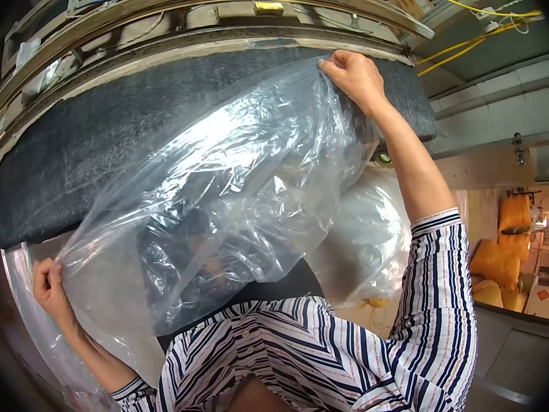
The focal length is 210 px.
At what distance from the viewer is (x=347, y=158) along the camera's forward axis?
0.327m

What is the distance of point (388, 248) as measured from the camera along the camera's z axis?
713 millimetres

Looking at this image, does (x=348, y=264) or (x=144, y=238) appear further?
(x=348, y=264)

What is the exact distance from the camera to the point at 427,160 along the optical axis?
0.765ft

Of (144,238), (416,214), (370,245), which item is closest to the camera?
(416,214)

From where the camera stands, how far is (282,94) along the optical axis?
0.287 metres

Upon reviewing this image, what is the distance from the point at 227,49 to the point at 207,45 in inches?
1.36

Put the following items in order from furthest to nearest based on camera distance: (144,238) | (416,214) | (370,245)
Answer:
(370,245) > (144,238) > (416,214)

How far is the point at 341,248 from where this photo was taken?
841 mm

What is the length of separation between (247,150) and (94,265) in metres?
0.586

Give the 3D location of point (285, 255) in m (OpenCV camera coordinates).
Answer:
(0.020, 0.094, 0.393)

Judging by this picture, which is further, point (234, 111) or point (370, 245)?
point (370, 245)

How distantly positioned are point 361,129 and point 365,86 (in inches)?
3.29

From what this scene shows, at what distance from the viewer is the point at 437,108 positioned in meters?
1.027

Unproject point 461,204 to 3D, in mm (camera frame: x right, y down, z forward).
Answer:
(2767, -9, 2198)

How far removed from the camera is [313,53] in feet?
0.973

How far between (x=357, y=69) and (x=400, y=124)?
0.339ft

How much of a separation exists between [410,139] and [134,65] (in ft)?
1.423

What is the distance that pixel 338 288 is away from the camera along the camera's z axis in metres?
0.804

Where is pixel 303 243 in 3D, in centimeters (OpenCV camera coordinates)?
(5.5, 7.3, 40.0)

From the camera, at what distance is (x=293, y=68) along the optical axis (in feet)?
0.950

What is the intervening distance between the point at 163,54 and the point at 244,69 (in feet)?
0.455

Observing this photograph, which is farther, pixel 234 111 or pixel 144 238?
pixel 144 238
